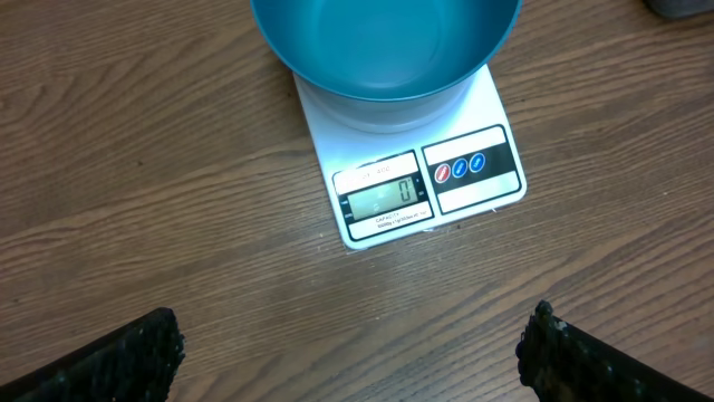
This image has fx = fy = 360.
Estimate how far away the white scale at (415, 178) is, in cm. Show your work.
Actual size ≈ 15.0 cm
Edges: (321, 165), (504, 109)
Size in pixels = √((504 - 321)² + (165 - 109)²) = 191 px
Distance from the camera = focal length × actual size / size in pixels = 360 × 15.0 / 191 = 28.3 cm
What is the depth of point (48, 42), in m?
0.32
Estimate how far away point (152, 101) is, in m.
0.31
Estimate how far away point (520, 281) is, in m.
0.29
